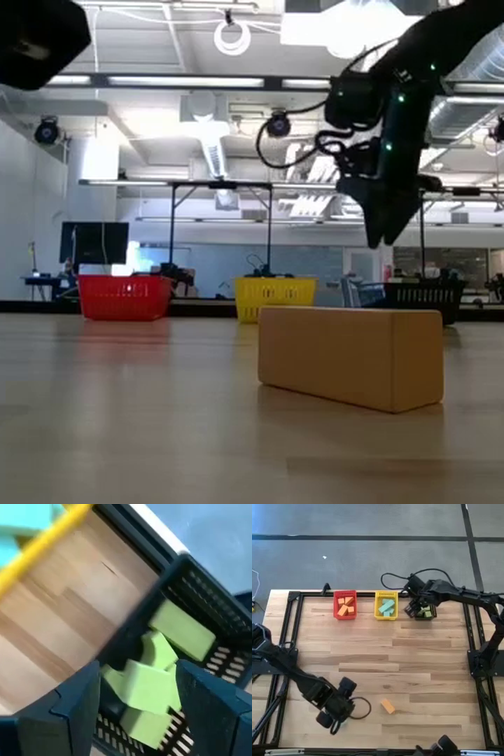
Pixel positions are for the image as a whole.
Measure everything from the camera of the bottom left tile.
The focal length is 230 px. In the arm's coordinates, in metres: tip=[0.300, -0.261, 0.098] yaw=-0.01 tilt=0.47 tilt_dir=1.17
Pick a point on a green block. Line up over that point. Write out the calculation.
Green block: at (146, 687)
Going straight down, the gripper lands at: (108, 659)
Offset right in the image ≈ 0.018 m
Offset up in the image ≈ -0.017 m
Image right, in the arm's axes = (cos(yaw), sin(yaw)) = (cos(-0.01), sin(-0.01)) = (1.000, -0.010)
Image up, in the arm's axes = (-sin(yaw), cos(yaw)) = (0.010, 1.000)
Move = offset right × image right + offset up × image up = 0.018 × (1.000, -0.010) + (-0.017) × (0.010, 1.000) = (0.018, -0.017) m
Target = tip + move = (0.300, -0.261) + (0.018, -0.017) = (0.318, -0.278) m
Distance to move = √(0.018² + (-0.017)²) = 0.025 m
Lined up before the move (within 0.02 m)? 0.025 ≥ 0.02, so no
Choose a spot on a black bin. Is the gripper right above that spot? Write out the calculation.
Black bin: at (220, 619)
Going straight down, the gripper lands at: (108, 659)
Offset right in the image ≈ 0.101 m
Offset up in the image ≈ 0.038 m
Image right, in the arm's axes = (cos(yaw), sin(yaw)) = (cos(-0.01), sin(-0.01)) = (1.000, -0.010)
Image up, in the arm's axes = (-sin(yaw), cos(yaw)) = (0.010, 1.000)
Move = offset right × image right + offset up × image up = 0.101 × (1.000, -0.010) + 0.038 × (0.010, 1.000) = (0.101, 0.037) m
Target = tip + move = (0.300, -0.261) + (0.101, 0.037) = (0.401, -0.224) m
Distance to move = √(0.101² + 0.037²) = 0.108 m
Lined up (within 0.02 m)? 0.108 ≥ 0.02, so no
